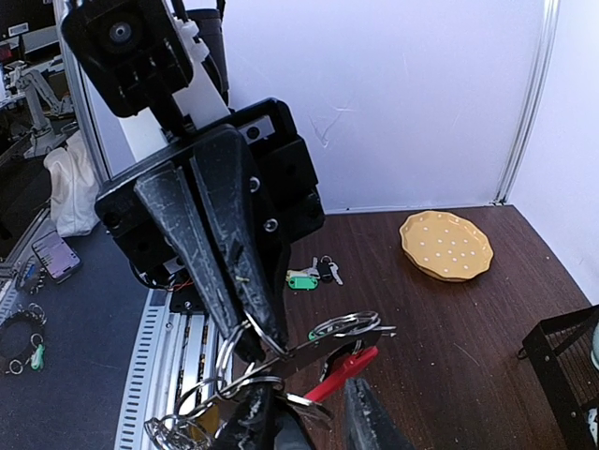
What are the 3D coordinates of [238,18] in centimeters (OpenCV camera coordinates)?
(-11.8, -36.8, 48.6)

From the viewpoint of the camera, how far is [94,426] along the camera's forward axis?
1.009 ft

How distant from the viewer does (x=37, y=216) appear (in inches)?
26.44

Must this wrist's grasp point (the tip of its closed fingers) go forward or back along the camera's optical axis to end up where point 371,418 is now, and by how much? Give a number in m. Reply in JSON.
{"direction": "back", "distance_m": 0.025}

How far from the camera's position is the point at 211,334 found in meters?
0.450

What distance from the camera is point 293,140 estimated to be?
0.146 meters

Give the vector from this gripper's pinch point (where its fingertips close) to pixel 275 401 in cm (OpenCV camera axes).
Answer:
(-1.0, -0.3, -1.0)

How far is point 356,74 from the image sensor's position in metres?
0.576

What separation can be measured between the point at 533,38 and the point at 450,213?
1.574 feet

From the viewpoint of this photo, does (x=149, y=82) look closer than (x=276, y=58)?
Yes

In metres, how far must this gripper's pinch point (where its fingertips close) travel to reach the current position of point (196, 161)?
0.089

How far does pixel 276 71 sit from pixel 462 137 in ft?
1.478

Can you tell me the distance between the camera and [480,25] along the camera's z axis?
510 millimetres

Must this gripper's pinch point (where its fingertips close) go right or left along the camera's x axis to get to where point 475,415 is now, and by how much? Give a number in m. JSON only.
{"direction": "right", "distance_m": 0.234}

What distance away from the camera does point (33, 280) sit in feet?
1.618

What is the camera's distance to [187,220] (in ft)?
0.322

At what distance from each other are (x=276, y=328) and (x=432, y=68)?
66.2 centimetres

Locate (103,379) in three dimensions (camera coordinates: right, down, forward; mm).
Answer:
(-296, 232, 367)

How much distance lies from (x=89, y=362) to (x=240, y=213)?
479 mm

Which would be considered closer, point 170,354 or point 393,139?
point 170,354

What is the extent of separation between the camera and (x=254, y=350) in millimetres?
78

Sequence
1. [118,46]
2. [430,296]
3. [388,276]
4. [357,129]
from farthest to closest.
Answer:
[357,129]
[388,276]
[430,296]
[118,46]

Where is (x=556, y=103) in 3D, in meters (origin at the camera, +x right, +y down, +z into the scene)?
(0.584, -0.273, 0.537)

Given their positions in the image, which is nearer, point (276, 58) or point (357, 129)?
point (276, 58)

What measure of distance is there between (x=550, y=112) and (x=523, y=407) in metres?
0.631

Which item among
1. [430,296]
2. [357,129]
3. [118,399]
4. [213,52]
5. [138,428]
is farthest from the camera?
[357,129]

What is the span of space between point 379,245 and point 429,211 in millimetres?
149
